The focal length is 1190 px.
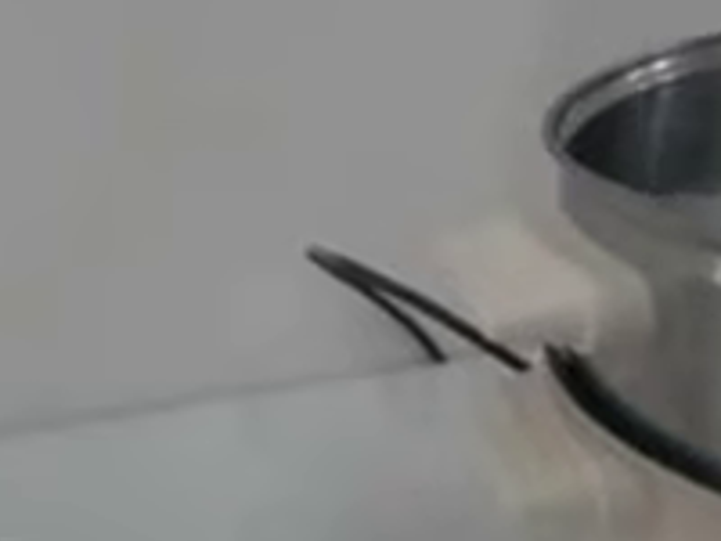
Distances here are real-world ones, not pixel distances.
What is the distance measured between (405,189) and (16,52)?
23.4 cm

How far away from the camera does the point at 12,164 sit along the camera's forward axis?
0.658 m

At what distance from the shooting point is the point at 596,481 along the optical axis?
351 mm

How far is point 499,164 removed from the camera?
2.330 feet

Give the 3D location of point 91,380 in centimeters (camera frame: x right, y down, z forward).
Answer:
(-16.5, 6.7, 71.0)

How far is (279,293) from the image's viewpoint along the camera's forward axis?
0.713 metres

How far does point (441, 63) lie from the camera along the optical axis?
0.684 meters

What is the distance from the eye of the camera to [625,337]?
331mm

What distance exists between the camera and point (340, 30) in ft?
2.188

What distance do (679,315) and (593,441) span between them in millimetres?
57

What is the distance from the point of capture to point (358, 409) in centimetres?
70.0

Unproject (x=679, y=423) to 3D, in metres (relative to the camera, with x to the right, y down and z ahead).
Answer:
(0.083, 0.041, 0.329)

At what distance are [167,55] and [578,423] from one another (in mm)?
375

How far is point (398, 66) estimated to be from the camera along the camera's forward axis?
0.680 metres

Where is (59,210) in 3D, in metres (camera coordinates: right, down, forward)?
(-0.174, -0.034, 0.672)
